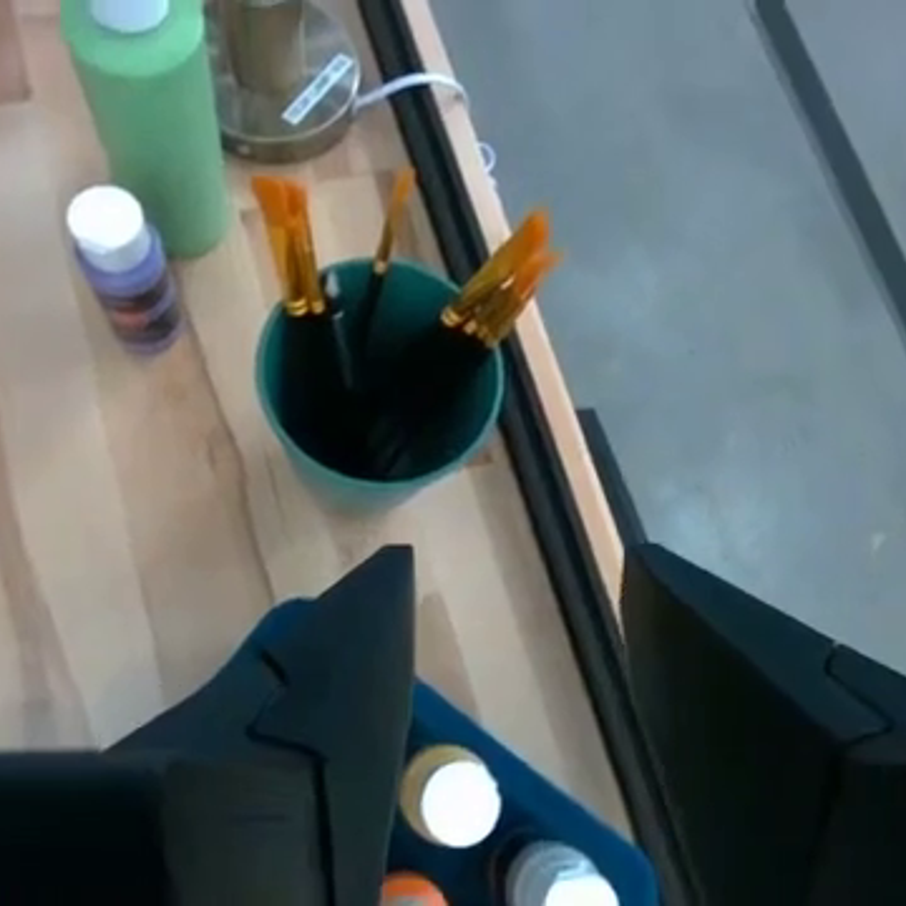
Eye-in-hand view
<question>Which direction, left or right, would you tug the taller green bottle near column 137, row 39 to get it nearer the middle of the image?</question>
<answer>right</answer>
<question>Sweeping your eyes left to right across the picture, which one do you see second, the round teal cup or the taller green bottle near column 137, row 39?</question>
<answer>the round teal cup</answer>
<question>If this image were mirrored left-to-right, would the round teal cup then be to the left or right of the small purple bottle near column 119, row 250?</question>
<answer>left</answer>
